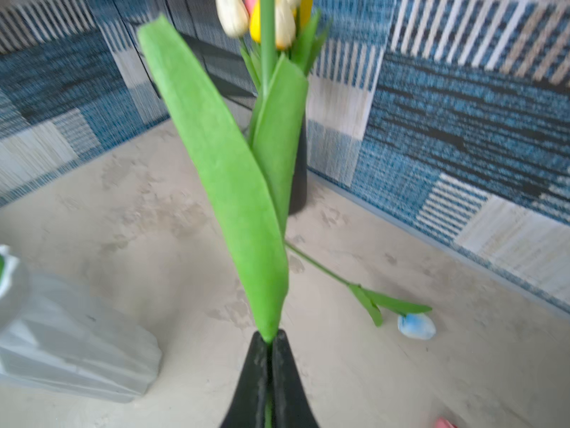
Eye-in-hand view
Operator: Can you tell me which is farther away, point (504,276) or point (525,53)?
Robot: point (504,276)
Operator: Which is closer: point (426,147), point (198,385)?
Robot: point (198,385)
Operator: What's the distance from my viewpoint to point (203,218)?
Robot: ~19.5 in
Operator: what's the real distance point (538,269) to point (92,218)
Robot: ~32.1 in
